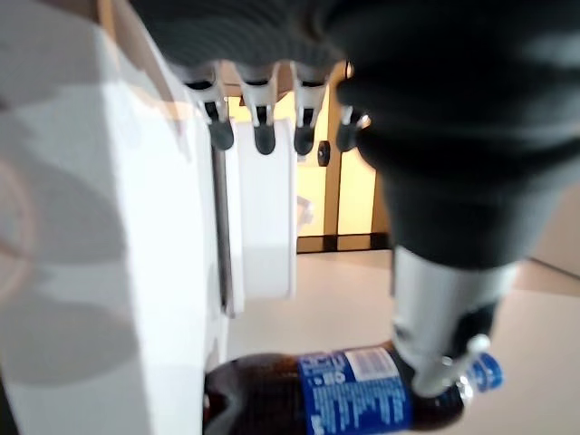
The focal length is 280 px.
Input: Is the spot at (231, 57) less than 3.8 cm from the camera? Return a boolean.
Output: false
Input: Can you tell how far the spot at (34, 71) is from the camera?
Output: I'd say 6.3 cm.
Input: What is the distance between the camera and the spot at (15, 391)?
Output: 7.8 cm or so.
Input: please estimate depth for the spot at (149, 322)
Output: Depth: 9.1 cm.
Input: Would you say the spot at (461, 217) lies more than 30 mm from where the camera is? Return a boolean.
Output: true
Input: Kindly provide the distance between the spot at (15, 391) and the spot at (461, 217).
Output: They're about 12.4 cm apart.
